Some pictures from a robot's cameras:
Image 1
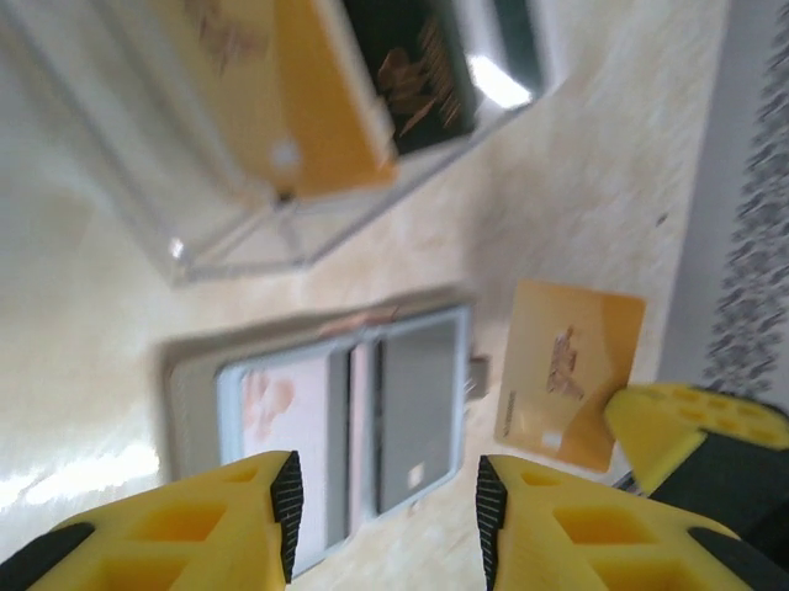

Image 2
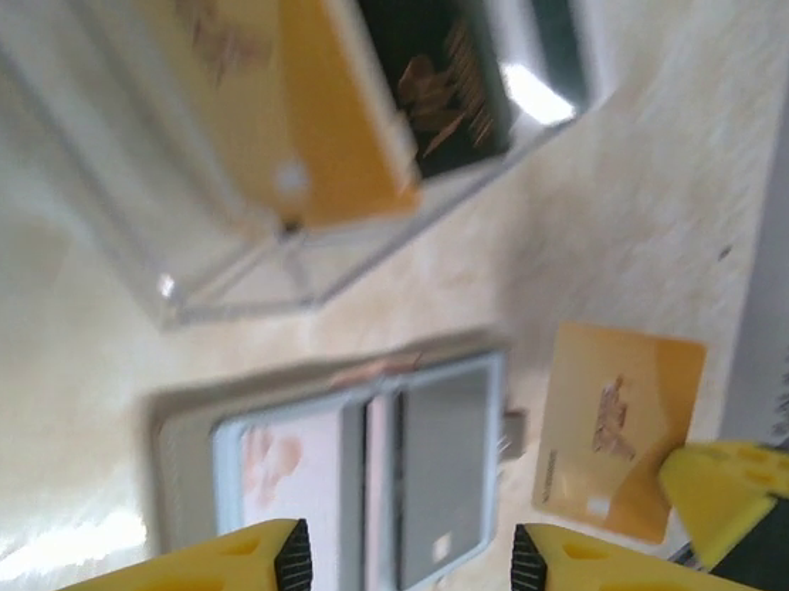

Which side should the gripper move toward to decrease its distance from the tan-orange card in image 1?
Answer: right
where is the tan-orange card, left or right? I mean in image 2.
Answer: right
